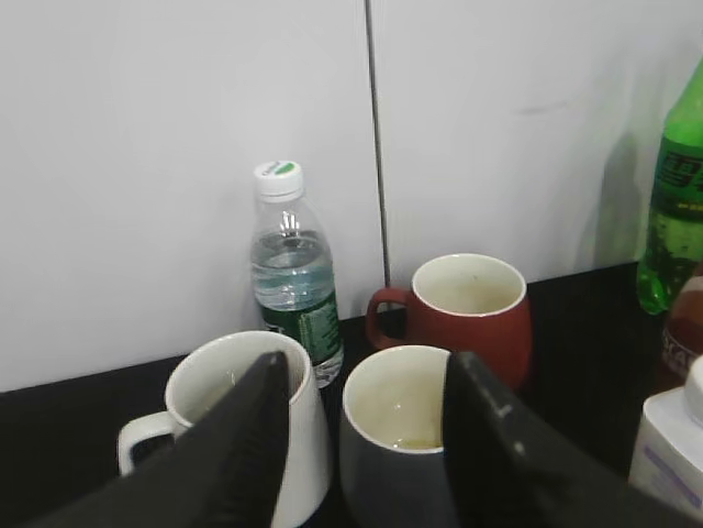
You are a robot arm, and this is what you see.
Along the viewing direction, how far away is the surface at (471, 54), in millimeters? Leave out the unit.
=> 406
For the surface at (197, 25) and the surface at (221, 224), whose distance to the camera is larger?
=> surface at (221, 224)
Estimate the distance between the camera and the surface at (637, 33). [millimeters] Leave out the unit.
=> 426
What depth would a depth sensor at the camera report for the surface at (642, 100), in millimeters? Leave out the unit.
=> 452
